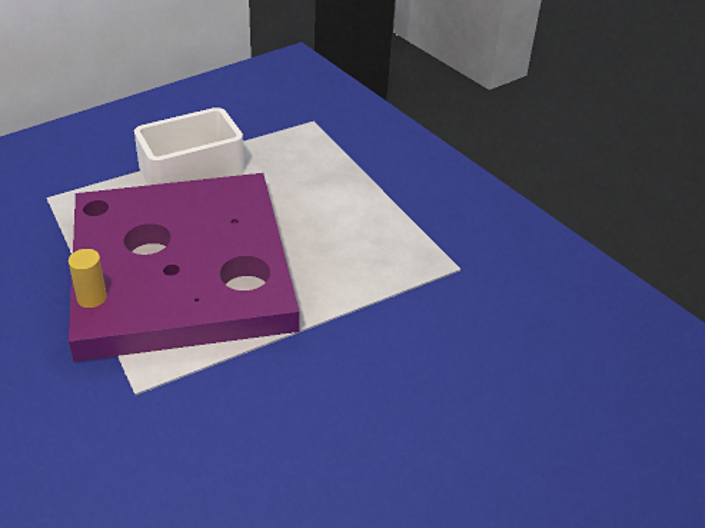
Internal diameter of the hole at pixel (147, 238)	47 millimeters
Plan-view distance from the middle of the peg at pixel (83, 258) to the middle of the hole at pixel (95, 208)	132 millimeters
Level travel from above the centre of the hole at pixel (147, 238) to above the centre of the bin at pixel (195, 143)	158 millimeters
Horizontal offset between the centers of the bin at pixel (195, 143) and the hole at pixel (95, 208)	138 millimeters
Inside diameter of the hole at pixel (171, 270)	16 millimeters
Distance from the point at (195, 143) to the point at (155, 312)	292 millimeters
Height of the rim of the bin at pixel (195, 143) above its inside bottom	43 millimeters
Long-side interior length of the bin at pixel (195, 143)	97 millimeters
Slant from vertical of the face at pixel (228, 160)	0 deg
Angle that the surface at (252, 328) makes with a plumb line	0 deg
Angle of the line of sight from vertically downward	47 deg
